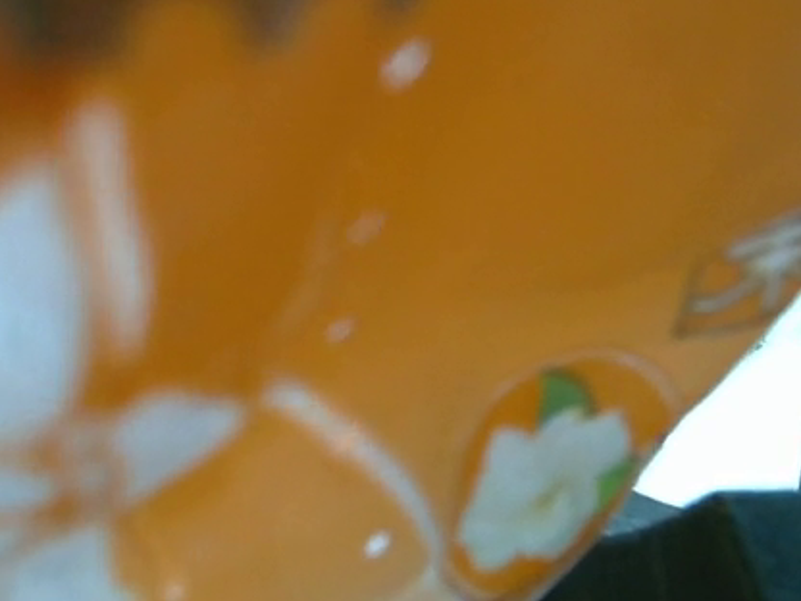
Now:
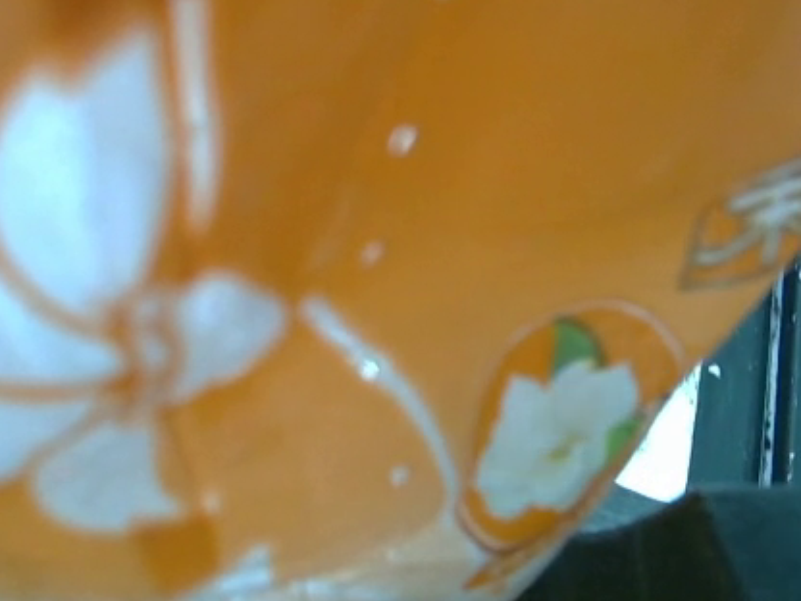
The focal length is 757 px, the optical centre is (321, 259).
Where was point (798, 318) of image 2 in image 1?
out of view
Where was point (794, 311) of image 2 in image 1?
out of view
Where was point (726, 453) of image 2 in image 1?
out of view
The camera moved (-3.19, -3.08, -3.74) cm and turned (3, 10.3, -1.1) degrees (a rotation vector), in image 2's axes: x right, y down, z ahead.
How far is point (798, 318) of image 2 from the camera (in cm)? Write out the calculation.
Same point in image 1: out of view, so can't triangulate
Estimated depth ≈ 31.9 cm
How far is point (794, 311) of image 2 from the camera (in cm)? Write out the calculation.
Same point in image 1: out of view, so can't triangulate
Estimated depth ≈ 32.1 cm
